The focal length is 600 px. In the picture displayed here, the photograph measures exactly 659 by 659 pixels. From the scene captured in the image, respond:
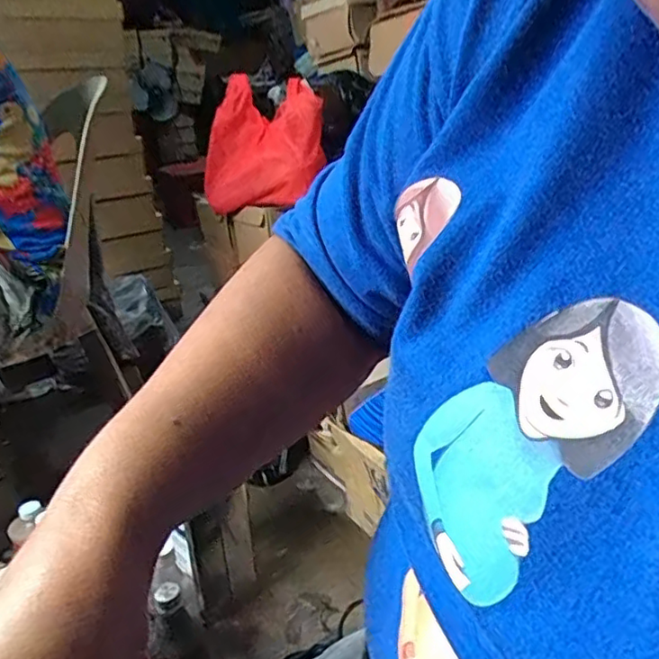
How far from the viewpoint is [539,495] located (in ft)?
0.506

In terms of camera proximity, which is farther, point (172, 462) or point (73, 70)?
point (73, 70)

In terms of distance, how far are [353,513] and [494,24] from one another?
3.016 ft

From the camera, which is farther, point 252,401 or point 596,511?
point 252,401

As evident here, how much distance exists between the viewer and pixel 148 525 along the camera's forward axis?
236 mm

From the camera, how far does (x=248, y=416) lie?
0.283m

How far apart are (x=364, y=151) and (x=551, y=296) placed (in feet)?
0.464

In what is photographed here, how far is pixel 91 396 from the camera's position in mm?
1532

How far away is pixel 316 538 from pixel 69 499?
0.837 m

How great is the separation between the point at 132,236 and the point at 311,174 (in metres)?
0.994

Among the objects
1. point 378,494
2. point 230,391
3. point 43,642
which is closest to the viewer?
point 43,642

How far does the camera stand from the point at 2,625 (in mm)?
200

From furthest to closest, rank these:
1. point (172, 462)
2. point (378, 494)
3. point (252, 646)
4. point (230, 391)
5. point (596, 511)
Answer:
point (378, 494)
point (252, 646)
point (230, 391)
point (172, 462)
point (596, 511)

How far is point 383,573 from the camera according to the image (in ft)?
0.802

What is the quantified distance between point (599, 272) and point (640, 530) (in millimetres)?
69

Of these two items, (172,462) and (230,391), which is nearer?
(172,462)

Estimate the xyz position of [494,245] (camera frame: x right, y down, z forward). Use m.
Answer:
(0.053, -0.027, 0.192)

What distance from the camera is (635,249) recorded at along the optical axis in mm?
162

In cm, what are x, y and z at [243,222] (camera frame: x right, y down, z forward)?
(-16.8, -20.9, 117.6)

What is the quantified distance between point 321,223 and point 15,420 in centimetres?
141.1

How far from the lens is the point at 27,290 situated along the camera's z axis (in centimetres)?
87.3

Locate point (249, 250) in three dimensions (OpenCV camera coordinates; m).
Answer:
(-0.165, -0.163, 1.242)

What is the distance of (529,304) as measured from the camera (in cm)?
17.6
